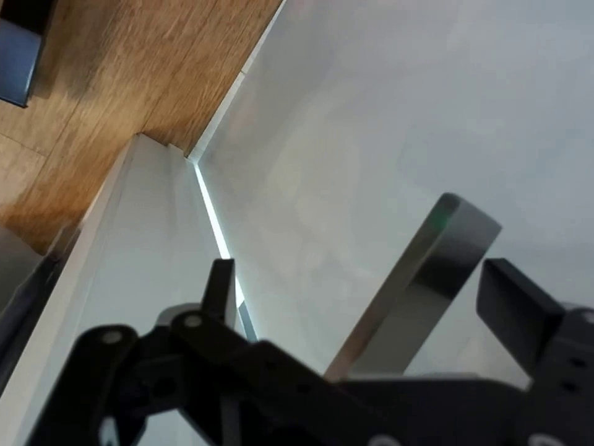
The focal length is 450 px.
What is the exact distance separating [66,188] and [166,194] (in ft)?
1.69

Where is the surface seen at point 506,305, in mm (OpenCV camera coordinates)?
(65, 26, 145)

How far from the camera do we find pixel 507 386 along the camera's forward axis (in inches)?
3.83

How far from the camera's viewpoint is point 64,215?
3.437 ft

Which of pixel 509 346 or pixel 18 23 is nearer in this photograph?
pixel 509 346

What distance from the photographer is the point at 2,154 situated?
971 millimetres

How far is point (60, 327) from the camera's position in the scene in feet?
0.90

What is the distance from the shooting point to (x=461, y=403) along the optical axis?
0.09 m

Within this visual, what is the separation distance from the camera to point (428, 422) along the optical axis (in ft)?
0.28

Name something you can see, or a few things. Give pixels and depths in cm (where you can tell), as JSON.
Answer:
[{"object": "silver lever handle", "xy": [423, 279]}, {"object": "wood floor", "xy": [77, 104], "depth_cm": 97.5}, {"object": "dark metal leg", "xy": [15, 59], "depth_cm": 81.0}]

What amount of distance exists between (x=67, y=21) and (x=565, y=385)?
1.07 metres

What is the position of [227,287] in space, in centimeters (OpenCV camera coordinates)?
(-2.1, 1.9, 13.4)

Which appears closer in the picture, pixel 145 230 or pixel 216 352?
pixel 216 352

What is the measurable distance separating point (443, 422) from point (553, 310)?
61 millimetres

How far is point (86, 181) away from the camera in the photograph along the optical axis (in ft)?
3.39

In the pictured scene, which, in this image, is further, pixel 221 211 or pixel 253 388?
pixel 221 211

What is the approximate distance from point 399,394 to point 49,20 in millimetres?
946

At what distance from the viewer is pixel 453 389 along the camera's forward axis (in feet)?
0.31
